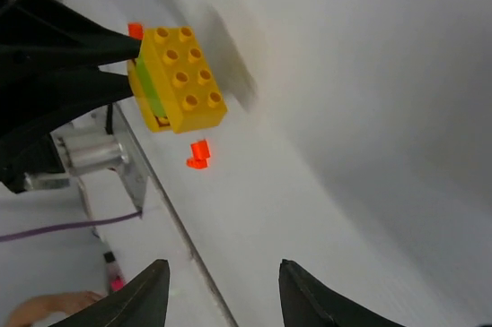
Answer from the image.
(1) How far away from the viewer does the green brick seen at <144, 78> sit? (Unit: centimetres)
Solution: ~23.2 centimetres
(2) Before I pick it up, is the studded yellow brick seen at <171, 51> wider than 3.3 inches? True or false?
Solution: False
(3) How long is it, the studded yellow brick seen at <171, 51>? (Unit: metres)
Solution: ~0.066 metres
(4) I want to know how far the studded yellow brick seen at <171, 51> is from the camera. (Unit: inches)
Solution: ~8.2 inches
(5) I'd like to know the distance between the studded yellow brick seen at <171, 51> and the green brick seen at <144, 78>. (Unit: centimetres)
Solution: ~3.3 centimetres
